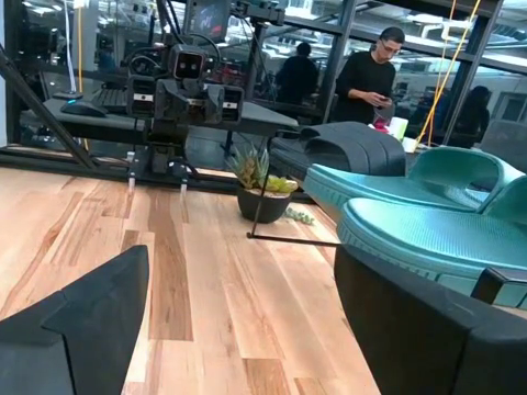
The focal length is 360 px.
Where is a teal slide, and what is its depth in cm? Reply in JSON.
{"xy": [434, 187], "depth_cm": 33.5}
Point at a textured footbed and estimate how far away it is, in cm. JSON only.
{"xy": [444, 243], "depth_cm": 20.3}
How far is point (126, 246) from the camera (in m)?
0.488
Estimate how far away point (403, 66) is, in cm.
353.2
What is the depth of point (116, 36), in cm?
314.2
